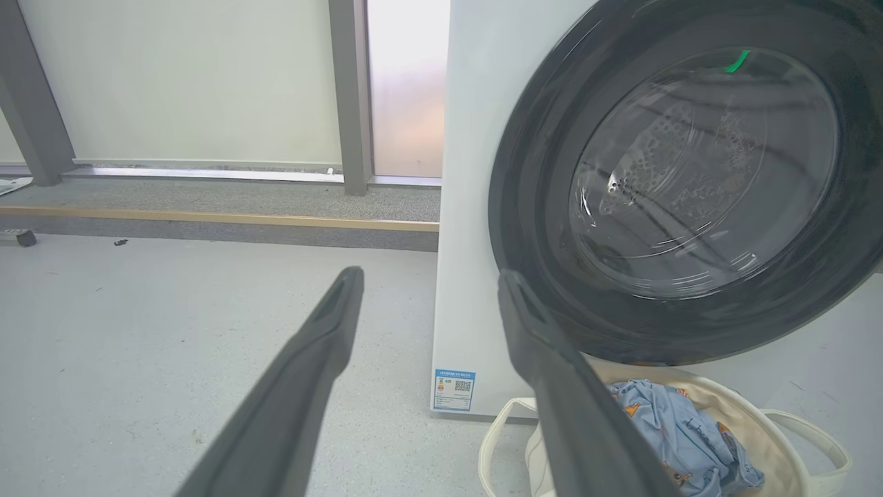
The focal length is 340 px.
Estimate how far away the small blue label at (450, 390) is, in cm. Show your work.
True size ≈ 6.4 cm
Endpoints: (434, 389), (473, 392)
Apparent size = sqrt((473 - 434)^2 + (392 - 389)^2) = 39 px
Depth = focal length * true size / apparent size = 340 * 6.4 / 39 = 55.8 cm
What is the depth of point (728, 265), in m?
0.432
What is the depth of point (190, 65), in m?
1.081
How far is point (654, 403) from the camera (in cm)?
38.8
